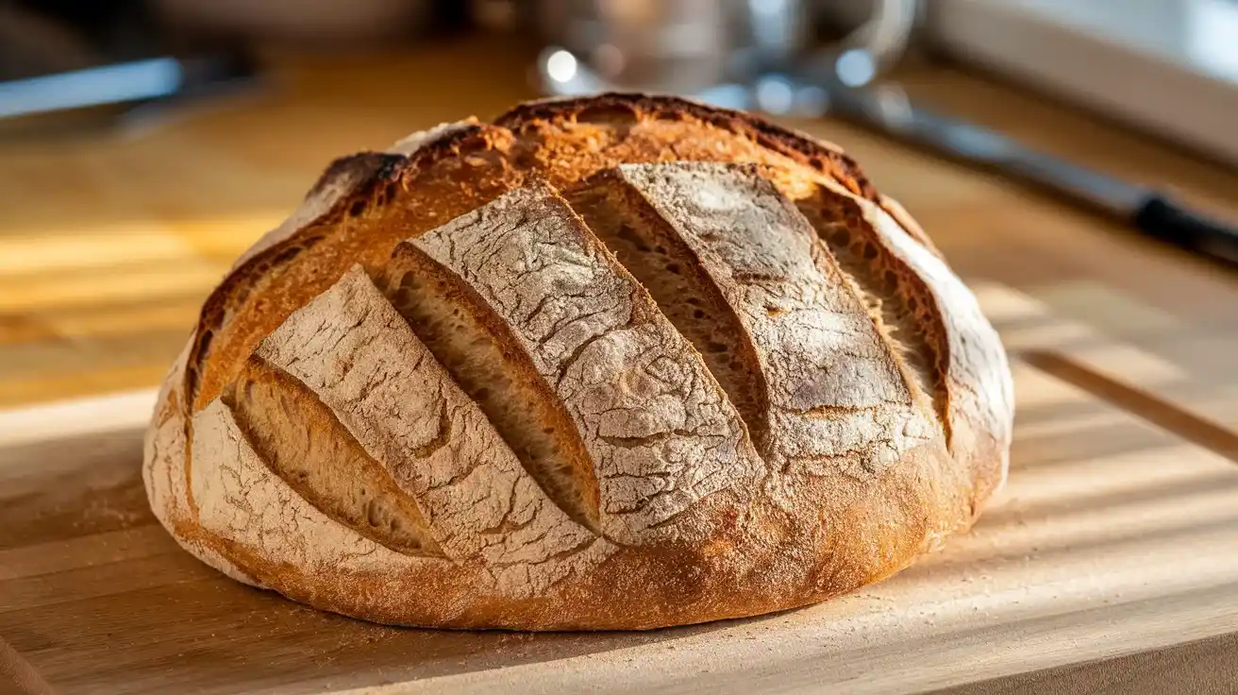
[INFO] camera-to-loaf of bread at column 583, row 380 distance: 66.0 centimetres
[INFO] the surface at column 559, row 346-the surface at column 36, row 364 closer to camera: the surface at column 559, row 346
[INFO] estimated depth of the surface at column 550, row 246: 68.2 centimetres
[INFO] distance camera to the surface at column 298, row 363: 67.9 centimetres
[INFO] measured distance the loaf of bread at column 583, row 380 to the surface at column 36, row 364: 30.0 centimetres
